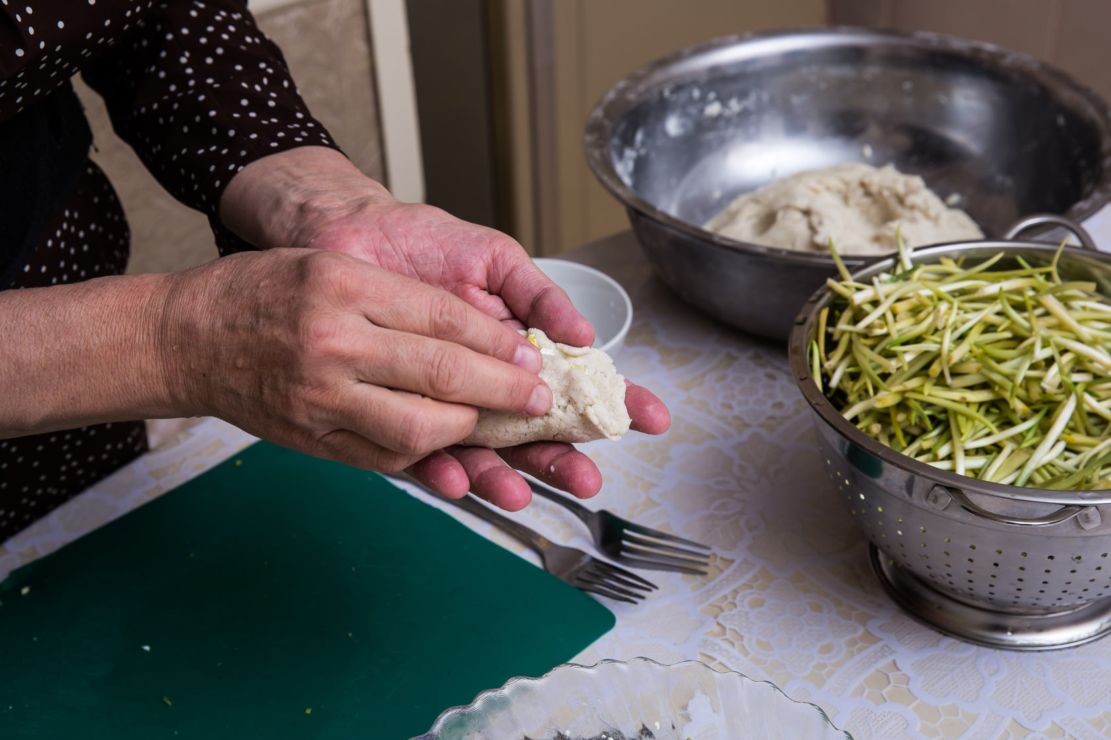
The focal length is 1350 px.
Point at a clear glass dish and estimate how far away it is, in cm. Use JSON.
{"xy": [633, 708], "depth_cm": 55.7}
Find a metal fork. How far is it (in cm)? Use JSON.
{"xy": [558, 555], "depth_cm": 66.0}
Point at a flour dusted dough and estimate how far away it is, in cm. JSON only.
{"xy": [844, 211], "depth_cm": 82.4}
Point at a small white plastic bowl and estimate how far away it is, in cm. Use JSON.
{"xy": [593, 299], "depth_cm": 80.8}
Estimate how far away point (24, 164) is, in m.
0.67
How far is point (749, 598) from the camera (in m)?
0.64
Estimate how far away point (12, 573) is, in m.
0.66
